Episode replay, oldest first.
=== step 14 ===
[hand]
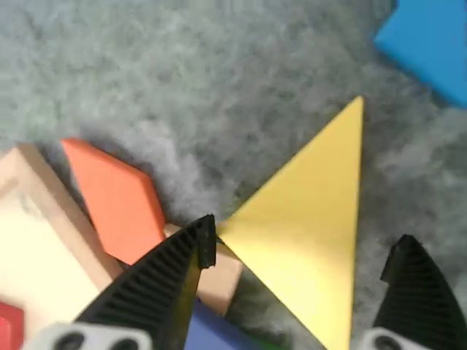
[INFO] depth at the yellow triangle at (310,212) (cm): 11.1
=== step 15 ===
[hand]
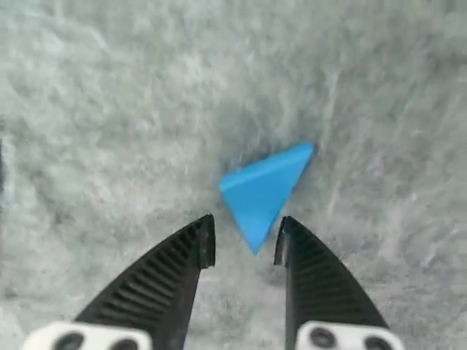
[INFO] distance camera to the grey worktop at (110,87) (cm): 11.2
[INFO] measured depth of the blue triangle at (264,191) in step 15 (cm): 11.8
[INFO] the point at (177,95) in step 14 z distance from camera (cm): 12.5
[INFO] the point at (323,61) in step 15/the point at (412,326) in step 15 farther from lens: point at (412,326) in step 15
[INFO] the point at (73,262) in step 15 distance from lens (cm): 14.1
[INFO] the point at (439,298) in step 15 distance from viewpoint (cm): 14.4
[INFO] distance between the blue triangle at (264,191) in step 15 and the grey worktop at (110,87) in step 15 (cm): 6.3
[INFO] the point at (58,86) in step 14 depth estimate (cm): 13.9
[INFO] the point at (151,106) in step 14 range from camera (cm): 12.9
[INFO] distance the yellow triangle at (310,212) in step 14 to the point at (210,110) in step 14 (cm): 5.1
